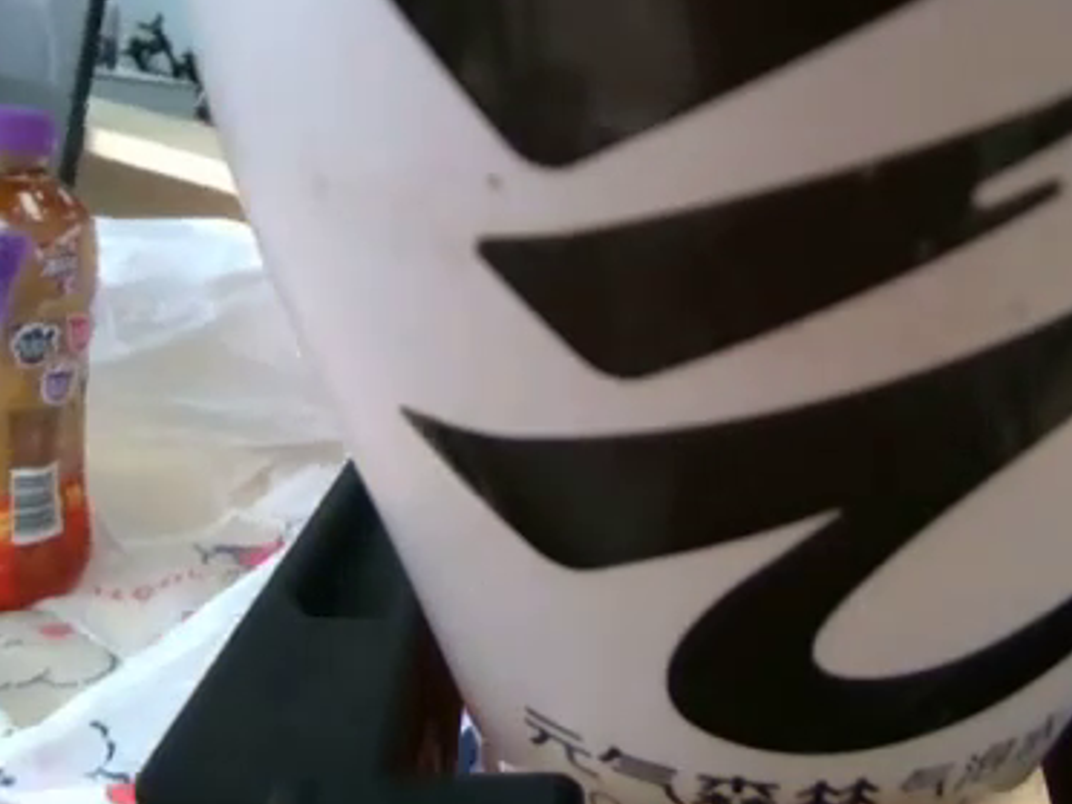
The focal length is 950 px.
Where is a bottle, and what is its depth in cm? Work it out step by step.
Location: (4, 229)
Edge pixels: (2, 108), (2, 609)
Span in pixels = 609 - 108 = 501 px
Physical span ≈ 21.8 cm
Distance from the camera = focal length · physical span / span in pixels = 950 · 21.8 / 501 = 41.3 cm
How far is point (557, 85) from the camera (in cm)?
4.1
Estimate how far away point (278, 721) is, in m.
0.07
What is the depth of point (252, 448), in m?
0.57
